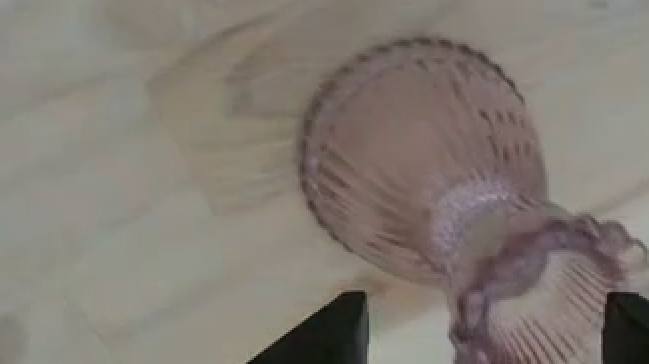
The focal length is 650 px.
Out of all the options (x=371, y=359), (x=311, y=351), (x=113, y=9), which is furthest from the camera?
(x=371, y=359)

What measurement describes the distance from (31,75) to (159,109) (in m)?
0.030

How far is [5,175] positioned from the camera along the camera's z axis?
0.179 m

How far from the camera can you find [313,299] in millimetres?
205

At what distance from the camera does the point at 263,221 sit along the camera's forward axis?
19.2 centimetres

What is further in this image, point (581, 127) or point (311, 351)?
point (581, 127)

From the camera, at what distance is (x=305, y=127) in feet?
0.602

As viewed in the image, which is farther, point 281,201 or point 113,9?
point 281,201

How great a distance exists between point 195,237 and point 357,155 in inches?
2.05

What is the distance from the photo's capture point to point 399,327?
0.698 ft

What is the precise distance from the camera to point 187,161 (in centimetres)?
18.3

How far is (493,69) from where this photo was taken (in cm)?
18.3

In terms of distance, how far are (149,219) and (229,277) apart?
2.9 cm

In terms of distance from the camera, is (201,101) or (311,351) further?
(201,101)

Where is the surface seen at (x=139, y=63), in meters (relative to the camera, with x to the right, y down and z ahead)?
(-0.046, -0.030, 0.172)

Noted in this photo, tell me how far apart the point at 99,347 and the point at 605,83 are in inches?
6.75

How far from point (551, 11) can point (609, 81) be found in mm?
30

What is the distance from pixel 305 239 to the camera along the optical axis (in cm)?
19.6

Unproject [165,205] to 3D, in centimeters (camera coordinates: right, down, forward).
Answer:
(-4.3, 0.7, 18.7)

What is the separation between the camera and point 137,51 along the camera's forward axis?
171 millimetres

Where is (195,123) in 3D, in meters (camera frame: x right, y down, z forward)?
(-0.033, -0.016, 0.179)

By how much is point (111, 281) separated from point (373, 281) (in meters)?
0.076

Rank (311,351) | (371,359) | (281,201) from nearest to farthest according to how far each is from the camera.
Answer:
(311,351)
(281,201)
(371,359)
